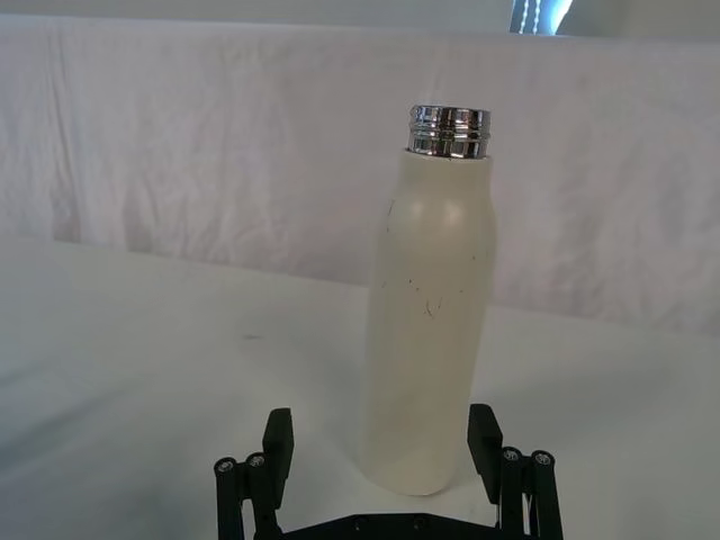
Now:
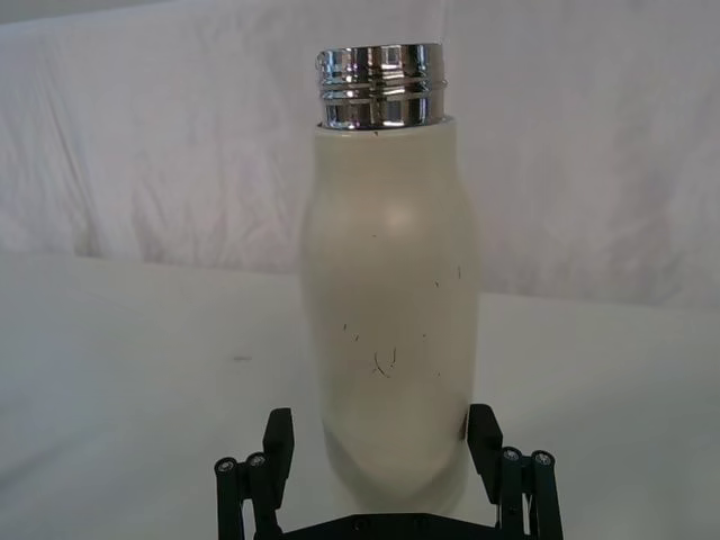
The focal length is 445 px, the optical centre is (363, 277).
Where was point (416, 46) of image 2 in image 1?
[478, 112]
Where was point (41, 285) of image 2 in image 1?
[31, 265]
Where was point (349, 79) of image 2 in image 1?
[433, 125]
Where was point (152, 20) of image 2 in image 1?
[176, 36]
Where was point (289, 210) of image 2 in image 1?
[283, 218]
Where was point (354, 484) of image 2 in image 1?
[393, 405]
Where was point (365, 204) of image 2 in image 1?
[435, 203]
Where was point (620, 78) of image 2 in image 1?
[568, 138]
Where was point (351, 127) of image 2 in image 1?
[429, 153]
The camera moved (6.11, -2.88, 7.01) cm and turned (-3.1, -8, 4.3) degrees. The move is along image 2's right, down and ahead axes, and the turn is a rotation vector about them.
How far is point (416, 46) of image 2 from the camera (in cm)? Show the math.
In image 1: (478, 112)
Lens distortion: small
With the camera's turn undone = (478, 112) rotated by (3.1, 8, -4.3) degrees = (536, 64)
Parallax in x = 536 - 416 = 120 px
Pixels from centre = 536 - 363 = 173 px
Depth = (focal length * move right - pixels from centre * move ahead) / parallax = (445 * 6.11 - 173 * 7.01) / 120 = (2718.95 - 1212.73) / 120 = 1506.22 / 120 = 12.6 cm
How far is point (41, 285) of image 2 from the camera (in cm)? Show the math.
In image 1: (31, 265)
Lens distortion: small
With the camera's turn undone = (31, 265) rotated by (3.1, 8, -4.3) degrees = (118, 264)
Parallax in x = 118 - 41 = 77 px
Pixels from centre = 118 - 363 = -245 px
Depth = (focal length * move right - pixels from centre * move ahead) / parallax = (445 * 6.11 - (-245) * 7.01) / 77 = (2718.95 - (-1717.45)) / 77 = 4436.4 / 77 = 57.6 cm
